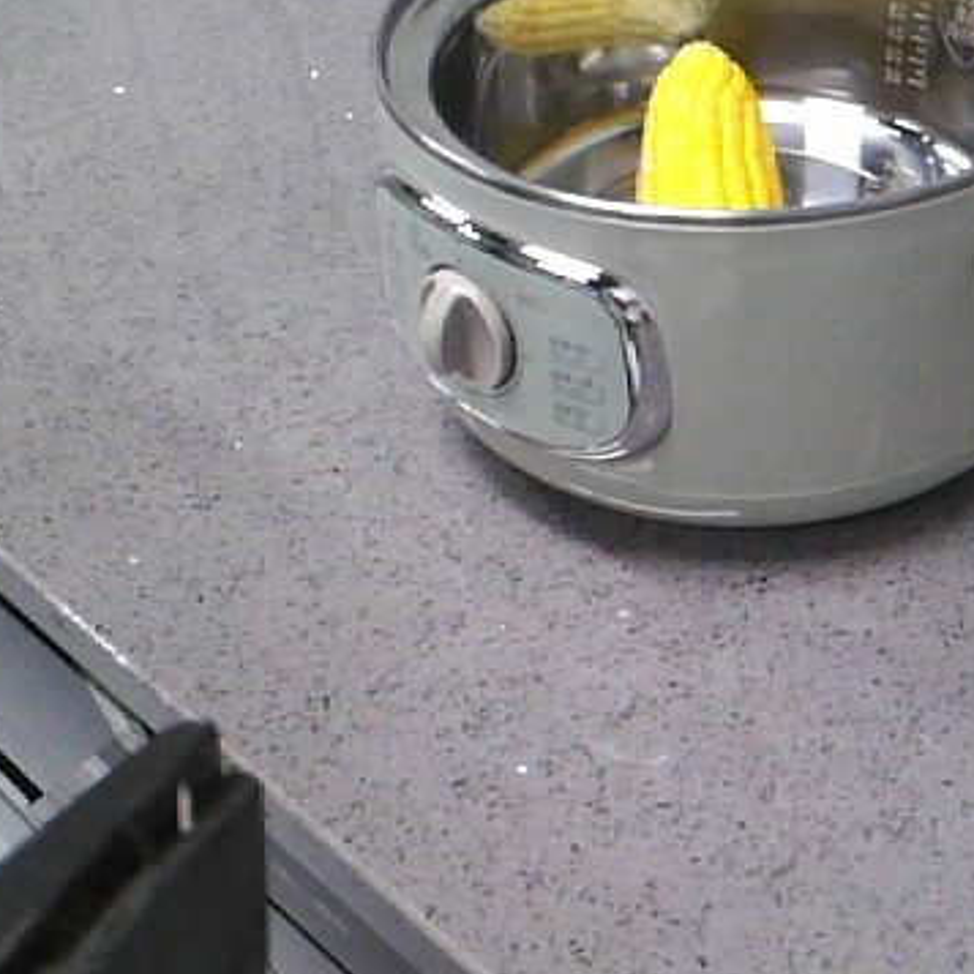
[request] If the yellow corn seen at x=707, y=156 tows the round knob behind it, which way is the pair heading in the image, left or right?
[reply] right
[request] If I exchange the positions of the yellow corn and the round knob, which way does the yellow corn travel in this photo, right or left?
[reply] left
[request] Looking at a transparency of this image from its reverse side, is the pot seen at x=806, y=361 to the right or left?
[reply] left
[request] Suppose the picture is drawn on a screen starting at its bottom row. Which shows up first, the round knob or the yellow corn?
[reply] the round knob
